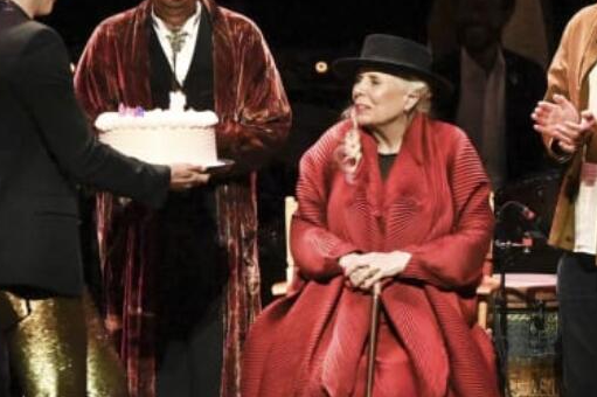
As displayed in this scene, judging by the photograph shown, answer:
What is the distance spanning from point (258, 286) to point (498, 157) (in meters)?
4.32

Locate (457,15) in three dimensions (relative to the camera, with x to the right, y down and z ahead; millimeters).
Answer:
(706, -813, 20434)

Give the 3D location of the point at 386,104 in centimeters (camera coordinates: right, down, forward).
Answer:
(28, -30, 1463)

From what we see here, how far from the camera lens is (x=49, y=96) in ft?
44.2

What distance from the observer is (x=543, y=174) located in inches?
732

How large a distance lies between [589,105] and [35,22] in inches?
93.1

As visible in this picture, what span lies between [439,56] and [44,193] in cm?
712

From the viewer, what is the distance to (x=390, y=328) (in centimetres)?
1450

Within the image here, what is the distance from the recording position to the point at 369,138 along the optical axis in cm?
1479

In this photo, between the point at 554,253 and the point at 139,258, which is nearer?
the point at 139,258

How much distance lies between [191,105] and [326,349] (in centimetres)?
164

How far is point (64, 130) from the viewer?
13514 millimetres

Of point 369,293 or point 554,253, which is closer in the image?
point 369,293

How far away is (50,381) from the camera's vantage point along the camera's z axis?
44.7 feet

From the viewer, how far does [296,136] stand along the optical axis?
809 inches

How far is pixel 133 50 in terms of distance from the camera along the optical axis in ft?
52.0

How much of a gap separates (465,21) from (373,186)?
571 centimetres

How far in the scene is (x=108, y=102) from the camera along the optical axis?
52.1ft

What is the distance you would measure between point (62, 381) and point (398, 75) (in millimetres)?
1718

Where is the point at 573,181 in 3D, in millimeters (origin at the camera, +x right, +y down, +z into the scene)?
(898, -56, 15014)
